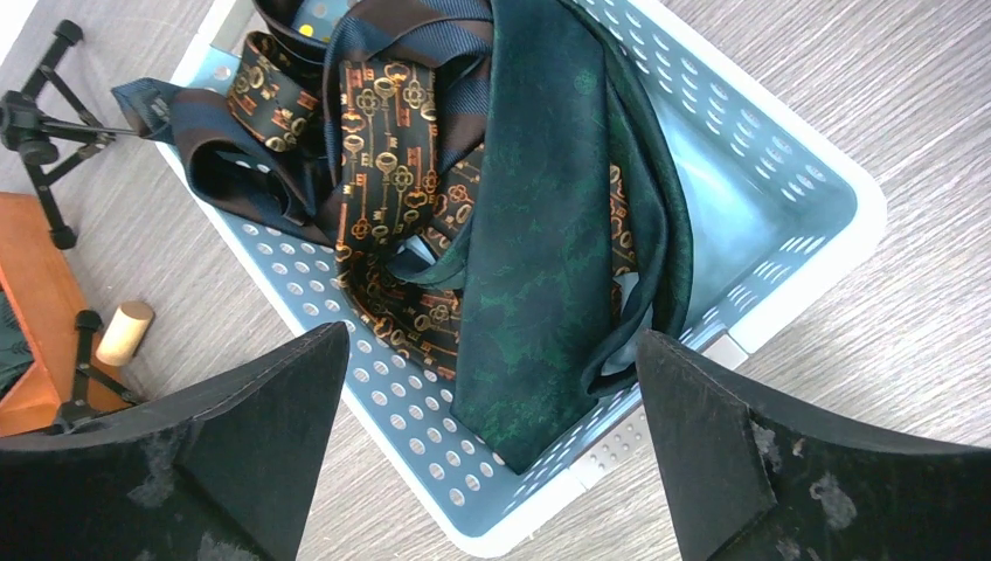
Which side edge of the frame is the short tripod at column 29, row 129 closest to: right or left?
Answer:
left
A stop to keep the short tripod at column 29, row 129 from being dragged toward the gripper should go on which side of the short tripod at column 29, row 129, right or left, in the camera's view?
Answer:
right
